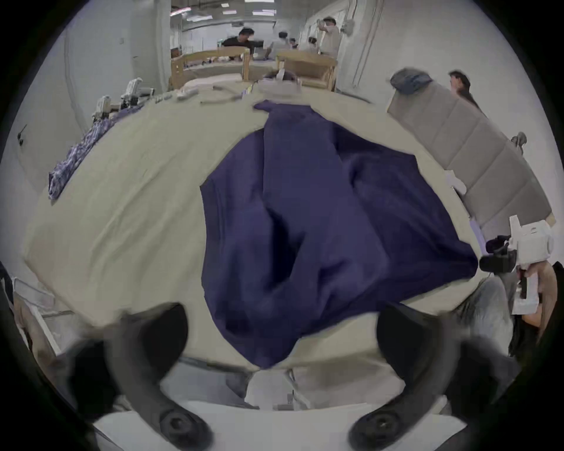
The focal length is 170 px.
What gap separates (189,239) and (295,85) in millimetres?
726

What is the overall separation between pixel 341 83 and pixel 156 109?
12.506ft

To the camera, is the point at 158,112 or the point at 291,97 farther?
the point at 291,97

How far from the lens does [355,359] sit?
157 millimetres

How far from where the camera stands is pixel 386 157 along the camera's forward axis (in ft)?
1.306

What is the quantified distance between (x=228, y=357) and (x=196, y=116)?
1.987ft

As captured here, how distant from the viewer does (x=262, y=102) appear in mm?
500

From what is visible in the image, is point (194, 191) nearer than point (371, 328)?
No

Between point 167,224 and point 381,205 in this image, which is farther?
point 381,205

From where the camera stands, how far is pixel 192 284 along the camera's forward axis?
0.590 feet

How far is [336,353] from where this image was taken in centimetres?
16.1

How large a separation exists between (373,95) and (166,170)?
4.072 meters

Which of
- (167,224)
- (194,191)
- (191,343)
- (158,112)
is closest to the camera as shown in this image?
(191,343)

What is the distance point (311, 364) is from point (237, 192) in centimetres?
23.1

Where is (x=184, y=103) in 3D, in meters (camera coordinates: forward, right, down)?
(0.492, -0.408, -0.510)

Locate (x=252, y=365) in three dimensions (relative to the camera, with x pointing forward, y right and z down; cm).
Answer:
(14.1, -3.3, 15.5)

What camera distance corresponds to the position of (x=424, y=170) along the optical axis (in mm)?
458

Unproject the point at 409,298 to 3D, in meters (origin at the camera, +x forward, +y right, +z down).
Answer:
(0.205, 0.208, 0.118)

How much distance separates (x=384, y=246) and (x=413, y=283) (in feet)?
0.287

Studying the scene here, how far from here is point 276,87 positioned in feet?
1.743

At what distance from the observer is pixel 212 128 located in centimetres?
37.1

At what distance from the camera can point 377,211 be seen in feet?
0.932

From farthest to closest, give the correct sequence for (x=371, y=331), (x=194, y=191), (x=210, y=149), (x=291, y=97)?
(x=291, y=97) → (x=210, y=149) → (x=194, y=191) → (x=371, y=331)
